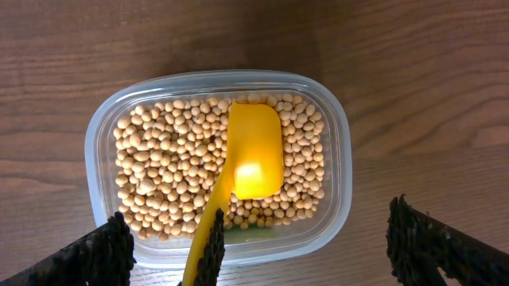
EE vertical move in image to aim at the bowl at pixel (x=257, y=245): down
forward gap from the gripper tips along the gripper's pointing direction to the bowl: 5.2 cm
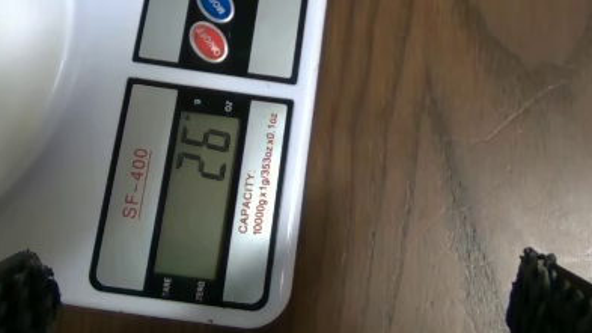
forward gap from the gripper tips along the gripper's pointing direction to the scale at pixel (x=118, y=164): 6.4 cm
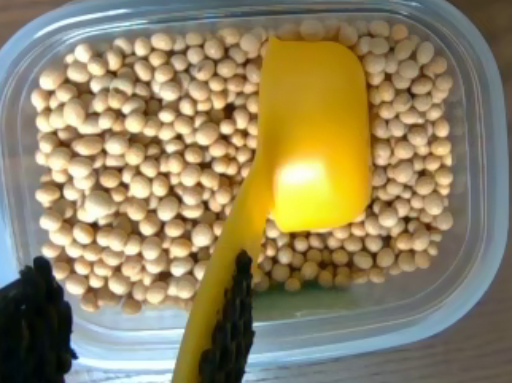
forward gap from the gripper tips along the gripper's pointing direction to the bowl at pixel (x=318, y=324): 5.1 cm
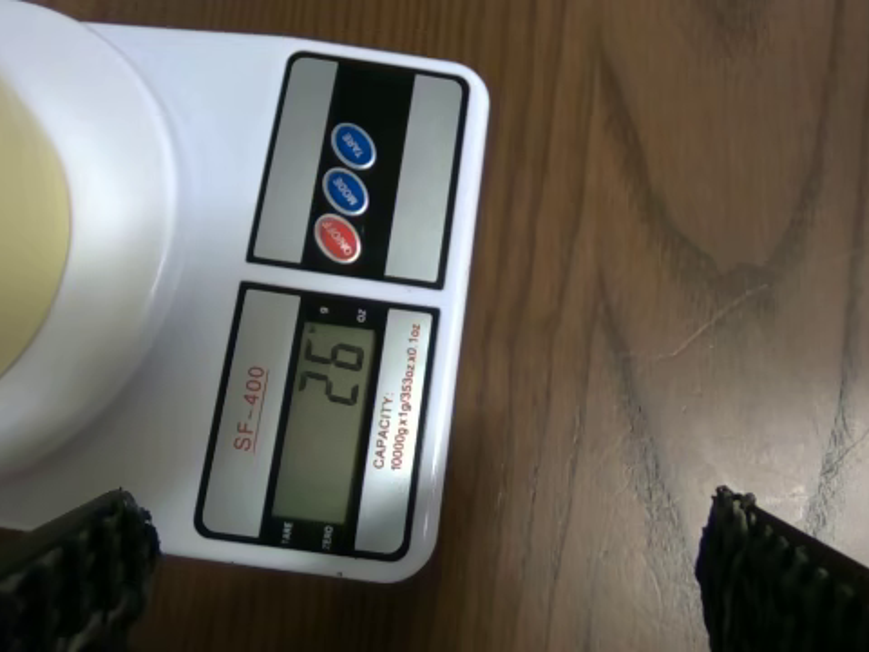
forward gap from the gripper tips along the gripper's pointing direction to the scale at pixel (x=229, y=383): 6.4 cm
